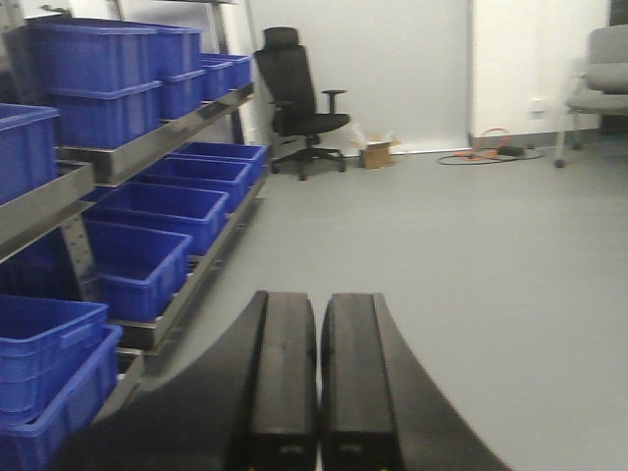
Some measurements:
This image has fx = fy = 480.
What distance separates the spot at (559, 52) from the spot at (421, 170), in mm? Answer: I'd say 1363 mm.
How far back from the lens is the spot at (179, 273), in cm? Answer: Approximately 167.5 cm.
